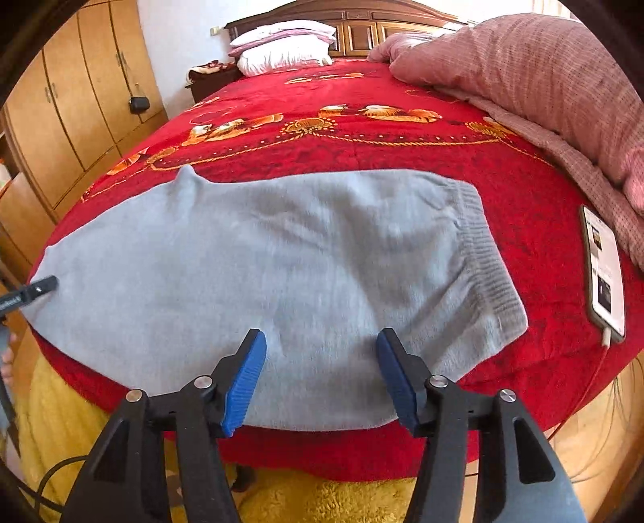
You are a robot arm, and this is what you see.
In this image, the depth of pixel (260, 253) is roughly 6 inches.
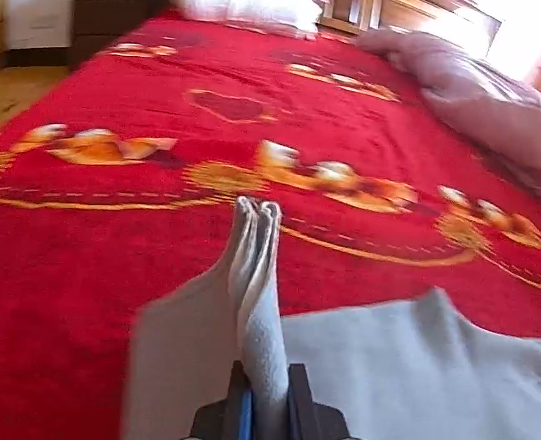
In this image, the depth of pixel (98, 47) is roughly 64 inches.
